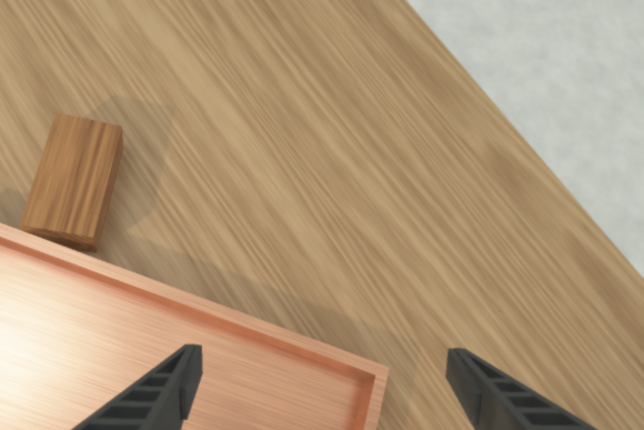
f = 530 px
1. Which is closest to the gripper fingers — the tray near (98, 335) or the surface at (635, 273)?
The tray near (98, 335)
2. How far do the fingertips need to slide left or right to match up with the block near (73, 182)? Measure in inches. A rough figure will do.
Left: 6 inches
3. sideways move needed to align with the surface at (74, 31)? Measure in inches. A rough figure will do.
Left: 7 inches
4. If the hand keeps moving straight where it points, how far until the fingertips are level with the block near (73, 182)? Measure in inches. A rough figure will do.
Approx. 8 inches
5. Would a 7.3 inches advance of the TCP along its approach vector fall short of the surface at (74, 31)? Write 1 for yes and 0 for no.
1
